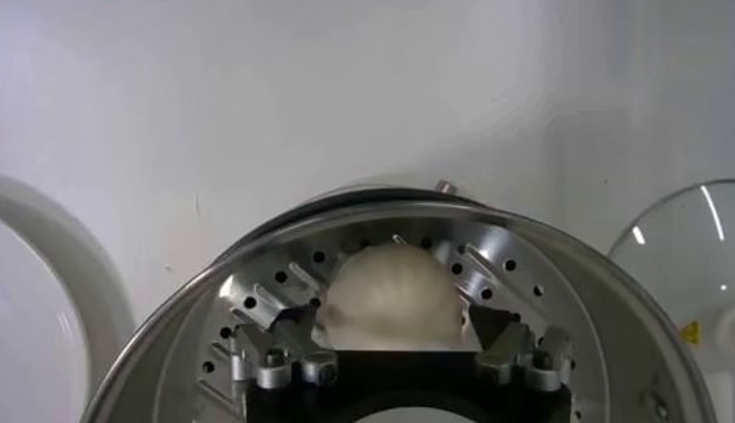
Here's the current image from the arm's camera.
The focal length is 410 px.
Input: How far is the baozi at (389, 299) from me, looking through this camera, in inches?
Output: Around 8.6 inches.
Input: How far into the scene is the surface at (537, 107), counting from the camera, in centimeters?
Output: Around 38.7 centimeters.
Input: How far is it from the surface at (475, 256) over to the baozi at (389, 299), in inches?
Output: Around 2.4 inches.
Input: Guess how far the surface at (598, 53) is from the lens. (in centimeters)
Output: Around 38.7 centimeters.
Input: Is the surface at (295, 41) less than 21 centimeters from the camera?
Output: No.
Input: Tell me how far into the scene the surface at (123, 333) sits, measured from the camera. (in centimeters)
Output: Around 37.4 centimeters.
